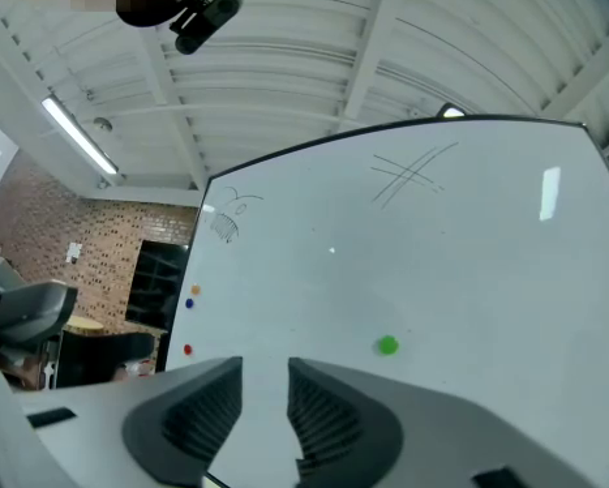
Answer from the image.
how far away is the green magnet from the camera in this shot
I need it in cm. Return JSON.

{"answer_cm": 30.3}

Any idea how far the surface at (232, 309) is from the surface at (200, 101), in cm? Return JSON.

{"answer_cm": 204.6}

